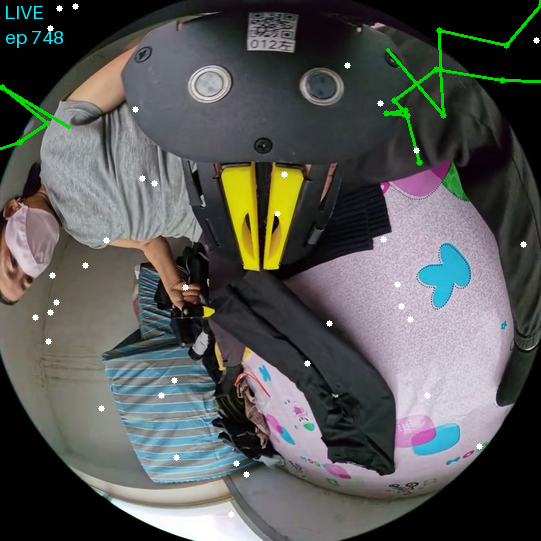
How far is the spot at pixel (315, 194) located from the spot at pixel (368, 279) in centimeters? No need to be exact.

27 cm

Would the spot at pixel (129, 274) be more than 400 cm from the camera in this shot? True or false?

false

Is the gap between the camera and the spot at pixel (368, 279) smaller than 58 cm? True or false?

true

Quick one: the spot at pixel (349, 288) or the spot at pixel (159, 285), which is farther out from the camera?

the spot at pixel (159, 285)

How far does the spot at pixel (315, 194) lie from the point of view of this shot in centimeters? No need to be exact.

7 cm

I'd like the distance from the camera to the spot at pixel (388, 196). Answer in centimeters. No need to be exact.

22 cm

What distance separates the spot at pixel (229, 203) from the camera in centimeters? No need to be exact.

7 cm

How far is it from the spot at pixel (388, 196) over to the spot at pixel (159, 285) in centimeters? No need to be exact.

174 cm

